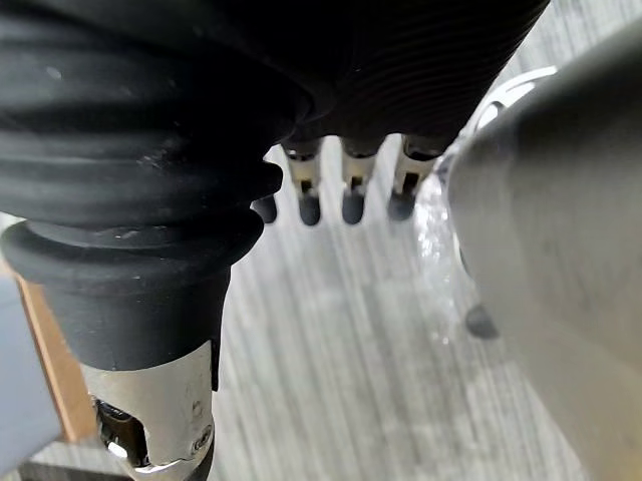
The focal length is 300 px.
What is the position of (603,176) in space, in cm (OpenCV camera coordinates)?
(11.7, -3.1, 12.3)

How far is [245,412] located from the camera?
849 mm

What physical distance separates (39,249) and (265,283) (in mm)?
707

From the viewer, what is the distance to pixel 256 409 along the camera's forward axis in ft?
2.73

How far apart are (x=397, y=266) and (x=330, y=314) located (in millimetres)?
192

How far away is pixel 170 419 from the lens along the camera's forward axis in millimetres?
77

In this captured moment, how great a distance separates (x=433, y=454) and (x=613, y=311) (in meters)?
0.70

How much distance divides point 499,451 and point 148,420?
2.586 ft

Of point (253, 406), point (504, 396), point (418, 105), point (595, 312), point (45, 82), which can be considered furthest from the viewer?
point (253, 406)

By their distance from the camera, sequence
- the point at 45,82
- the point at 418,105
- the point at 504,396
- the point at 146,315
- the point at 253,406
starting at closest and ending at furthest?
the point at 45,82, the point at 146,315, the point at 418,105, the point at 504,396, the point at 253,406

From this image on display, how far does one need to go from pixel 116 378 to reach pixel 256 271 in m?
0.70

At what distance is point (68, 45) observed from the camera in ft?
0.12

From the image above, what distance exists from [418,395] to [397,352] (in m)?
0.10

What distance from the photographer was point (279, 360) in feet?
2.55

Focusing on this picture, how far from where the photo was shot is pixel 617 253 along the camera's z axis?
12.5 cm

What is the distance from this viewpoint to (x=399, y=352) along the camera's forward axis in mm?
663

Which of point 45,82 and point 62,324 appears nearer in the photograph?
point 45,82

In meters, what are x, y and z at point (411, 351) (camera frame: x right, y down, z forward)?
(0.207, 0.210, 0.653)

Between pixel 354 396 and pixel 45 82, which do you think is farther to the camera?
pixel 354 396

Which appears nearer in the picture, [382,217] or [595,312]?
[595,312]

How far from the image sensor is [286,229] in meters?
0.71

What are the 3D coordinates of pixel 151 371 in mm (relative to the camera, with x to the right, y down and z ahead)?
(-37, 27, 69)

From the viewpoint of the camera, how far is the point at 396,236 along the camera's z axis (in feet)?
2.03
